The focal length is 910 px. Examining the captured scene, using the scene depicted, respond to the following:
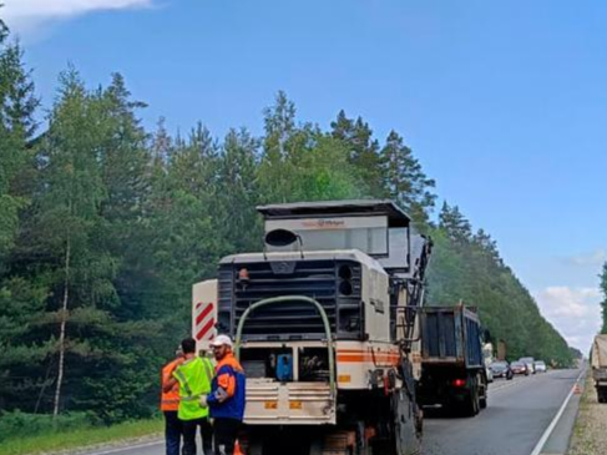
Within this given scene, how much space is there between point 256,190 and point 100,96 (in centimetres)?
1019

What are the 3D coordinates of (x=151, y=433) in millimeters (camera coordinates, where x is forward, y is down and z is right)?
(21011, 4739, -3507)

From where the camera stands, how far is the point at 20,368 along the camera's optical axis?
107 ft

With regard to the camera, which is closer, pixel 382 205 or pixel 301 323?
pixel 301 323

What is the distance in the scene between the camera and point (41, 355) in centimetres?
2855

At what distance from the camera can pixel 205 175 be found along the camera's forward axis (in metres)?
52.1

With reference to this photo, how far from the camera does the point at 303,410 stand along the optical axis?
11.6m

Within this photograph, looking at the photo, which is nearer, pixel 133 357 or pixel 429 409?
pixel 429 409

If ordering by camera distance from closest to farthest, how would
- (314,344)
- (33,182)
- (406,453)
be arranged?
(314,344) < (406,453) < (33,182)

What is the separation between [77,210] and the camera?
31.1 m

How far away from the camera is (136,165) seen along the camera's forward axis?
35417 millimetres

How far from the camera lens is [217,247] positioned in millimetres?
39793

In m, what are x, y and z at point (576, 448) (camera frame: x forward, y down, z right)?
(16.80, 4.01, 4.95)

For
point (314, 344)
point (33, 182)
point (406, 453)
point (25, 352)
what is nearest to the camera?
point (314, 344)

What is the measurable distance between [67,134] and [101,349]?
7.86m

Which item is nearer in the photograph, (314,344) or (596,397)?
(314,344)

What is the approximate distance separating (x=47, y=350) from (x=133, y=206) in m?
7.95

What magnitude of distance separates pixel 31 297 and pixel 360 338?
18962mm

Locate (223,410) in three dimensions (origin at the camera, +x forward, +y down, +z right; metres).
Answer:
(10.06, 2.02, -0.88)

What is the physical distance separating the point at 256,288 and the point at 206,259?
89.9 ft

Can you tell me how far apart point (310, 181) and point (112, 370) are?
17547 millimetres

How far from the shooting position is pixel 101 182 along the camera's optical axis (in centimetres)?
3244

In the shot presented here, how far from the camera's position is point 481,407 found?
1130 inches
